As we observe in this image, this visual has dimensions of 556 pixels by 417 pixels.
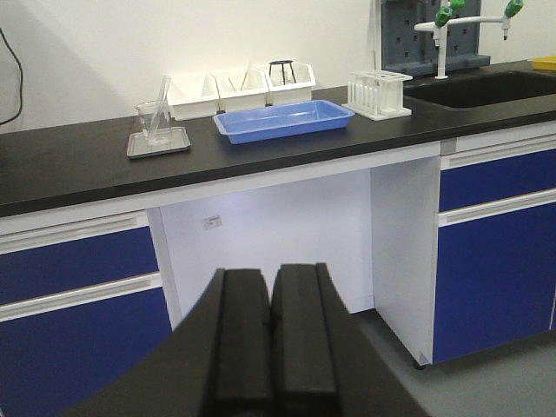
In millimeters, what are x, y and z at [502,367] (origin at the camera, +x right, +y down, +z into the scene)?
(687, 525, 1274)

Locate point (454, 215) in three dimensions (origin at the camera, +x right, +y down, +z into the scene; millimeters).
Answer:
(455, 64, 1057)

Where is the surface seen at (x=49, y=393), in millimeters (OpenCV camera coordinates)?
(-487, 453, 957)

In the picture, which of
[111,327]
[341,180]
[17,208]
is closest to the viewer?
[17,208]

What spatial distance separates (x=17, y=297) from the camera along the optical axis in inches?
34.40

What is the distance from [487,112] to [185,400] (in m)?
1.141

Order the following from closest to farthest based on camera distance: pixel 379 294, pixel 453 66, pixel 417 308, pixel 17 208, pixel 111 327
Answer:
pixel 17 208 → pixel 111 327 → pixel 417 308 → pixel 379 294 → pixel 453 66

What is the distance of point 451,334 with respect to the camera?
1190 mm

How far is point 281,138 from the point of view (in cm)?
101.7

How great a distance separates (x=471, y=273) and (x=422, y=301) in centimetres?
15.7

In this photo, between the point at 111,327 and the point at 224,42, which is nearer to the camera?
the point at 111,327

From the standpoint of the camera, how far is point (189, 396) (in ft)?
0.214

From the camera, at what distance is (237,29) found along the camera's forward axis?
1.496m

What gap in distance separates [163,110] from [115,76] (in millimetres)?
503

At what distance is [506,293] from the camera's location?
1182mm

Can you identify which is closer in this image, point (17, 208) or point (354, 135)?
point (17, 208)

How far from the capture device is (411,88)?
4.888 ft

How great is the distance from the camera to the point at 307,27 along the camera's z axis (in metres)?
1.550

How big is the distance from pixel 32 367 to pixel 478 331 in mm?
1126

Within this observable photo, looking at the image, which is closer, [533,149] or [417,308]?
[533,149]

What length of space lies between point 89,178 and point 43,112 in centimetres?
71.3

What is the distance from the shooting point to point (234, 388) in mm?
76

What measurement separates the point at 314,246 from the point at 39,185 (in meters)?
0.842
